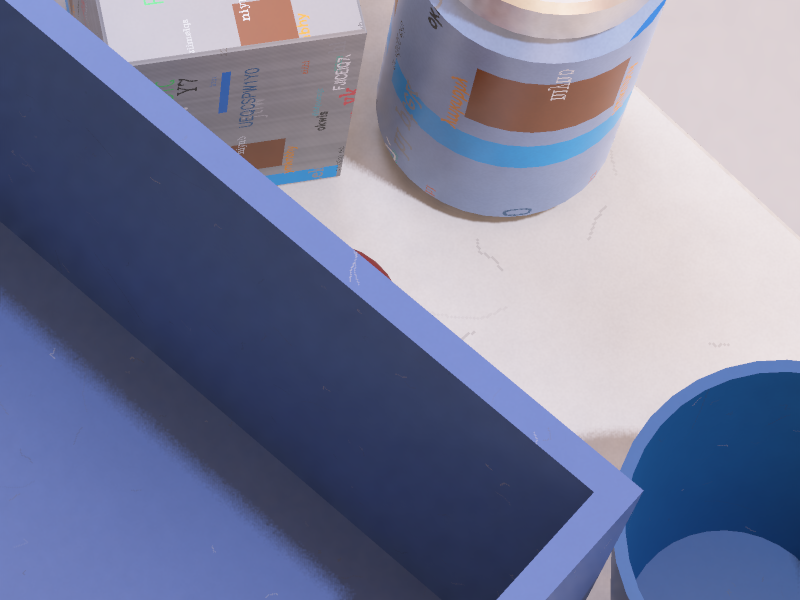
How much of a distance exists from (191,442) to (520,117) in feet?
0.376

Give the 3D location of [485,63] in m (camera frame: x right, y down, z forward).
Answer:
(0.020, -0.056, 0.651)

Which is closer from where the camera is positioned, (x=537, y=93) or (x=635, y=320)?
(x=537, y=93)

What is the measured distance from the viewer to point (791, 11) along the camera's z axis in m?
1.589

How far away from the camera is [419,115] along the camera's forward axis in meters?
0.692

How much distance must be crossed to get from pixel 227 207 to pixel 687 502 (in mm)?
149

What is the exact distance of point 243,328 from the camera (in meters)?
0.640

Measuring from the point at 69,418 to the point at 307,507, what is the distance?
0.063 m

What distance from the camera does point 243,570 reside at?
0.675m

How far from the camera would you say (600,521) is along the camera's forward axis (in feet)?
1.851

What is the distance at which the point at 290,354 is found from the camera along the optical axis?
2.070ft

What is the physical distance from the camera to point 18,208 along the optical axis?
69.0 centimetres

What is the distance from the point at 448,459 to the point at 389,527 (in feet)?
0.203

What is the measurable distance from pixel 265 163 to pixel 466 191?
52 millimetres

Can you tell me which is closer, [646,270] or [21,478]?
[21,478]

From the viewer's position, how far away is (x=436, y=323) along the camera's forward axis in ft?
1.899

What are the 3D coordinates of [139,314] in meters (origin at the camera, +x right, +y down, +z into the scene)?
(-0.064, 0.004, 0.683)

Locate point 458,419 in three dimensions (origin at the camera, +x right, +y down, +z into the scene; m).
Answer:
(0.012, 0.025, 0.589)

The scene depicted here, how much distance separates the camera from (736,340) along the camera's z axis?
0.718 meters

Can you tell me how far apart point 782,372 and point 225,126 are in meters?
0.153
